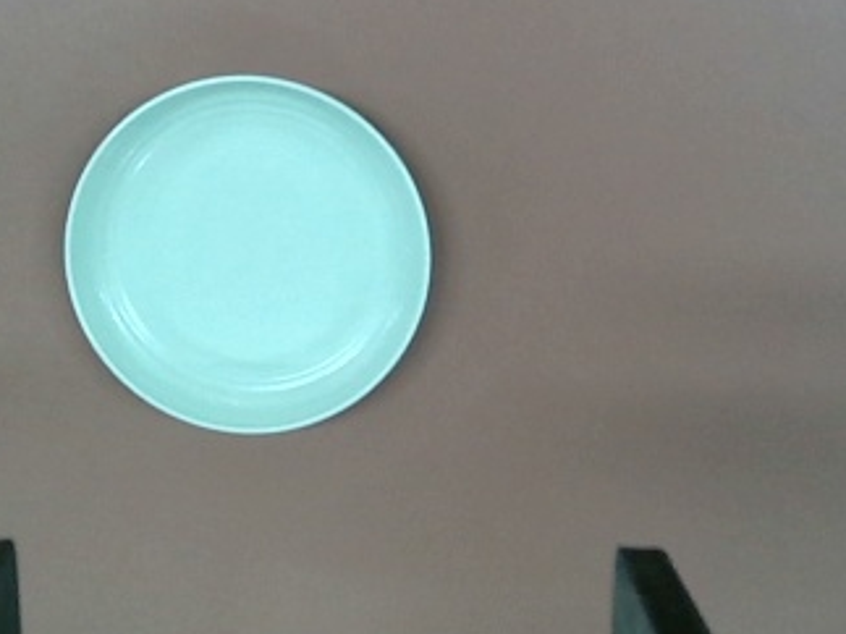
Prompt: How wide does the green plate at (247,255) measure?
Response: ~7.9 inches.

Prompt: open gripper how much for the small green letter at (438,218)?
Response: I'd need a view that shows the small green letter, and this one doesn't.

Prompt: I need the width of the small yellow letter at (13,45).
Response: I can't find the small yellow letter in this picture.

